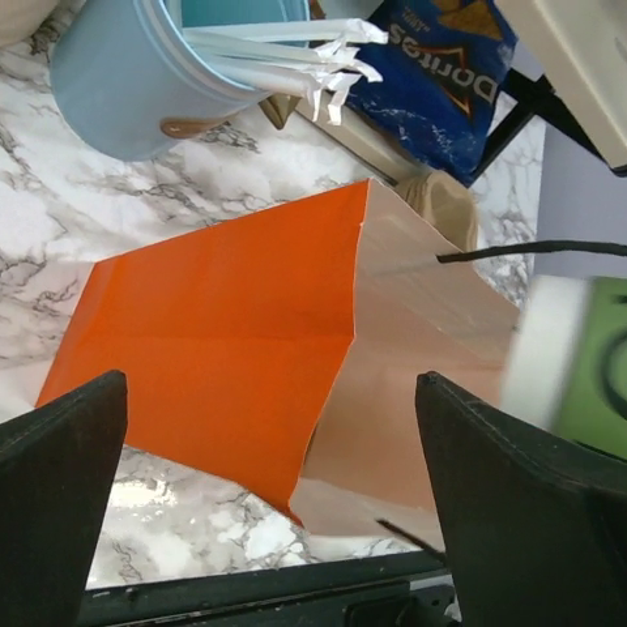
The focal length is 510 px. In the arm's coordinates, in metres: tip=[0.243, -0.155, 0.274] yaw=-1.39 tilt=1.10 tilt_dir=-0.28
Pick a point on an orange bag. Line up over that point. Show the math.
Orange bag: at (251, 325)
Spot straight below the gripper: (31, 362)
Offset right in the image ≈ 0.027 m
Offset up in the image ≈ 0.019 m
Image right, in the arm's axes = (cos(yaw), sin(yaw)) = (cos(-1.39), sin(-1.39)) = (0.180, -0.984)
Image up, in the arm's axes = (-sin(yaw), cos(yaw)) = (0.984, 0.180)
Move = offset right × image right + offset up × image up = 0.027 × (0.180, -0.984) + 0.019 × (0.984, 0.180) = (0.024, -0.023) m
Goal = tip + move = (0.243, -0.155) + (0.024, -0.023) = (0.267, -0.178) m
Length of the move = √(0.024² + (-0.023)²) = 0.033 m
Lined up already (within 0.02 m)? 0.033 ≥ 0.02, so no
